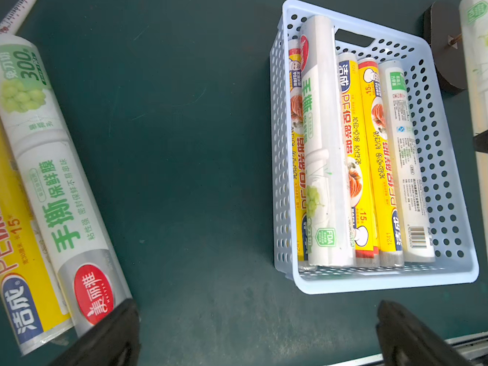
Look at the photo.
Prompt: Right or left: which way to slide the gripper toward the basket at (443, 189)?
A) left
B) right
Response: B)

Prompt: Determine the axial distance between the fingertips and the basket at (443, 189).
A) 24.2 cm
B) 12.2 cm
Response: A)

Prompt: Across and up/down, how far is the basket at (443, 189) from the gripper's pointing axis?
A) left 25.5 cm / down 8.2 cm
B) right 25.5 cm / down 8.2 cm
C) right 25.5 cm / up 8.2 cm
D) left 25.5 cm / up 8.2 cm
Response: B)

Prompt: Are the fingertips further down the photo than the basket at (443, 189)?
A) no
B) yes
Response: B)

